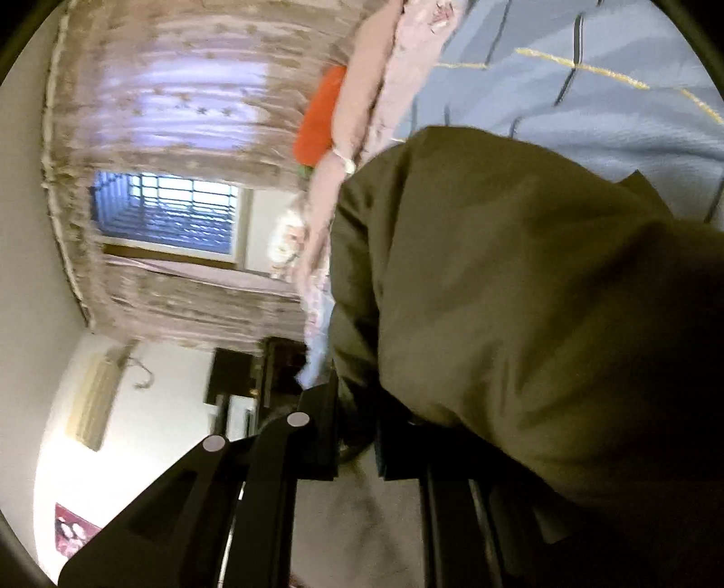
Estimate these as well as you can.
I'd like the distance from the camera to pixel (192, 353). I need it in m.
2.04
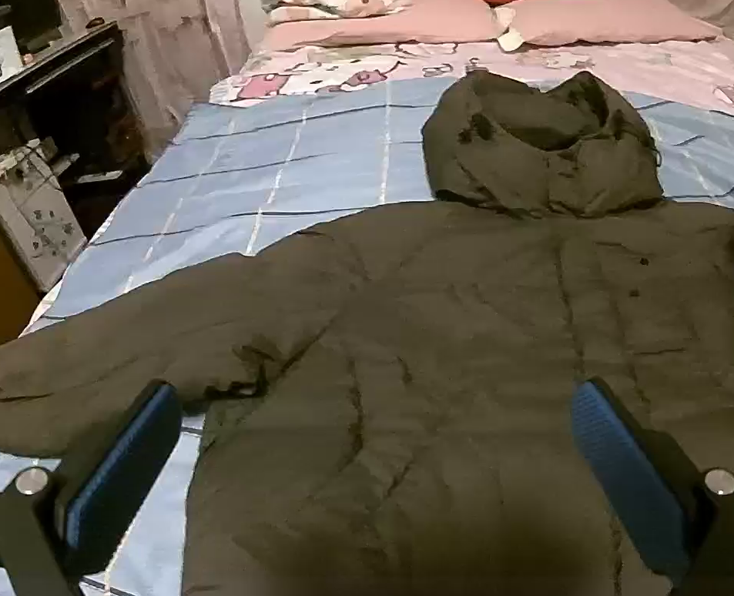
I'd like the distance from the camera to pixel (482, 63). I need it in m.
0.97
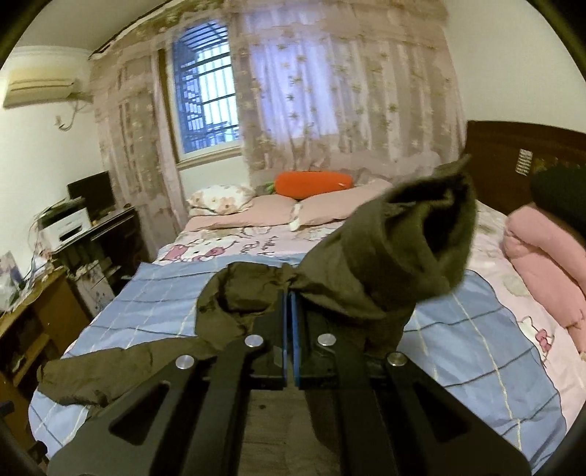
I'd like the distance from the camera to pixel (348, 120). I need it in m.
1.29
